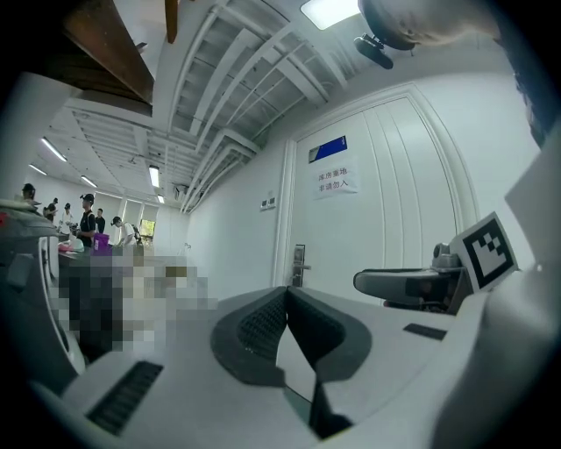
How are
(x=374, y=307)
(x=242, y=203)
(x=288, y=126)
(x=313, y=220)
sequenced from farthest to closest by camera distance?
(x=242, y=203), (x=288, y=126), (x=313, y=220), (x=374, y=307)

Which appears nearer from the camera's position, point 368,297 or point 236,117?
point 368,297

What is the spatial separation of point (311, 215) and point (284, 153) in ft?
2.155

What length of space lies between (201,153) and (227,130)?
45.04 inches

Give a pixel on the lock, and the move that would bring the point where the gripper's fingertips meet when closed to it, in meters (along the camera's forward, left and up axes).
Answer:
(298, 266), offset (0.666, -0.091, -0.211)

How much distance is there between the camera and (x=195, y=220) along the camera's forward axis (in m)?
3.772

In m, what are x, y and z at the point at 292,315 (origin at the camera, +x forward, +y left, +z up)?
(0.092, -0.008, -0.073)

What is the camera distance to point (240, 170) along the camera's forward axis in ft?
5.963

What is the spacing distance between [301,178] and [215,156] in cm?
148.7

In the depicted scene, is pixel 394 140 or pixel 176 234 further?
pixel 176 234

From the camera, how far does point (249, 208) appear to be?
1.377 meters

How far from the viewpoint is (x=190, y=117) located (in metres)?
1.182

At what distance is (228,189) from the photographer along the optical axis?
6.619 ft

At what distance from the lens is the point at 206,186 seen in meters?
2.748

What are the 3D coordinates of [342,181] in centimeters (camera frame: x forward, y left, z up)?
(68.4, -33.6, 22.8)

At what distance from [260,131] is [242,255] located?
1.405 m

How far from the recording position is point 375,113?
56.4 cm

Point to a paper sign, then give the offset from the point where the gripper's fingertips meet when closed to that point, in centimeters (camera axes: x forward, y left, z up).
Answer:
[333, 180], offset (61.6, -29.3, 30.3)

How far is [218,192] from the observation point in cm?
241.7
